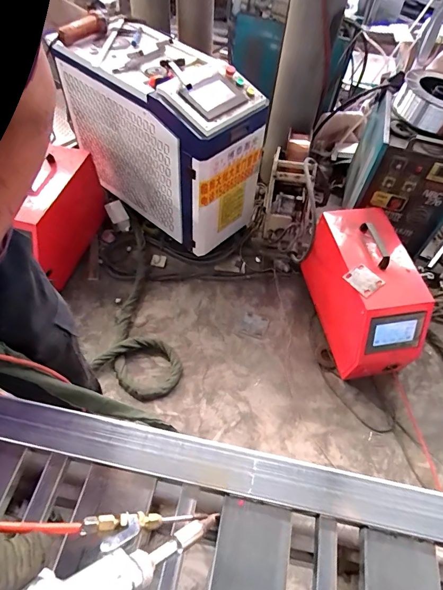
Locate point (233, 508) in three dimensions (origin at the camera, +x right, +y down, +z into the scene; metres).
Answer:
(0.014, 0.241, 0.422)

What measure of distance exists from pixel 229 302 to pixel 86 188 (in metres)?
0.789

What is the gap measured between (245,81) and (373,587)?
4.727 feet

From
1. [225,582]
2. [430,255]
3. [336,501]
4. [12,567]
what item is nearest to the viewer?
[12,567]

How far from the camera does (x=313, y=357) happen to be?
1.497 metres

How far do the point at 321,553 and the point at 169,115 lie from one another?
124.5 centimetres

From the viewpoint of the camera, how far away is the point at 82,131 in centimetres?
165.1

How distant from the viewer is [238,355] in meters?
1.467

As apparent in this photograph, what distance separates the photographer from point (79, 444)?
437 millimetres

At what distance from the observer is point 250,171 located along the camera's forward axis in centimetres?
154.3

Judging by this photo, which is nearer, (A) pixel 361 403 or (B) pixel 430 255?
(A) pixel 361 403

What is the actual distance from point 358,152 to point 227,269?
0.807 metres

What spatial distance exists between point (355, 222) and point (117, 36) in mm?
1185

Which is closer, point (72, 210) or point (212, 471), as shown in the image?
point (212, 471)

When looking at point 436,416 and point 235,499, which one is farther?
point 436,416

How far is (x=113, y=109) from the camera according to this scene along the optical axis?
1.398 meters

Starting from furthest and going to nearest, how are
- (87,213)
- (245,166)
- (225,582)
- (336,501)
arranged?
(87,213)
(245,166)
(336,501)
(225,582)

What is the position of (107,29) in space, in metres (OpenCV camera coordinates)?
(-0.436, -1.016, 1.425)

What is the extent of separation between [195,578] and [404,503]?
0.889 meters

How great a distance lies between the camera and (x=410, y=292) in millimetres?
1295

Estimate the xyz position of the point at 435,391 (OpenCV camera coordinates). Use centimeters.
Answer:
(83.6, 37.7, 145.4)

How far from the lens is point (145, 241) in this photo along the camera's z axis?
5.715 feet

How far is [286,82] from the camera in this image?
5.325 ft
